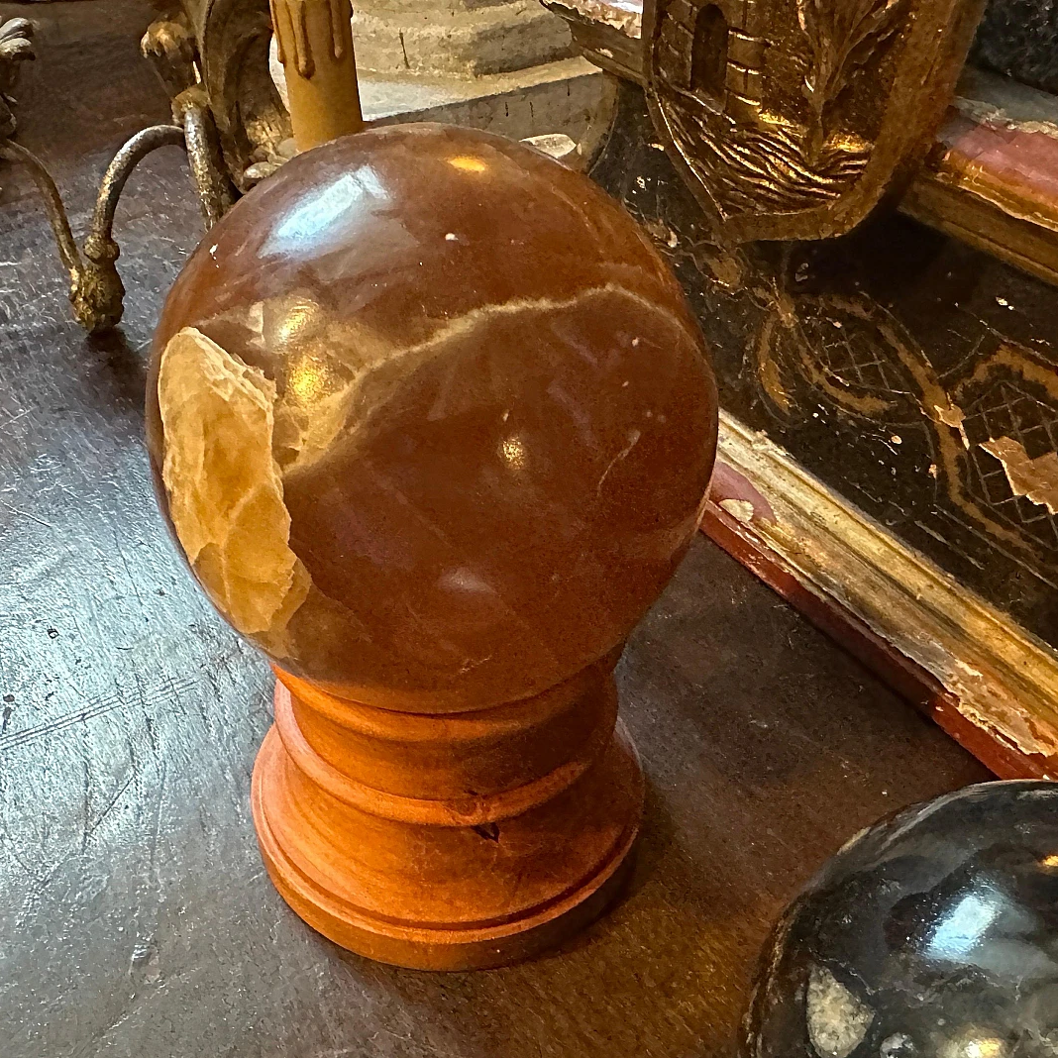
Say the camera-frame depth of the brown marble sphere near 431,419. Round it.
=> Approx. 0.34 m.
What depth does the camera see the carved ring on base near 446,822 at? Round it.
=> Approx. 0.43 m.
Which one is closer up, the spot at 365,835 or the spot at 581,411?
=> The spot at 581,411.
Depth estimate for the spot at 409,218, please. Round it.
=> Approx. 0.35 m.
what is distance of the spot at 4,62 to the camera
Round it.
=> Approx. 0.62 m.
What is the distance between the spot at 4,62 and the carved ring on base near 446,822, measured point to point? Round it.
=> Approx. 0.34 m.
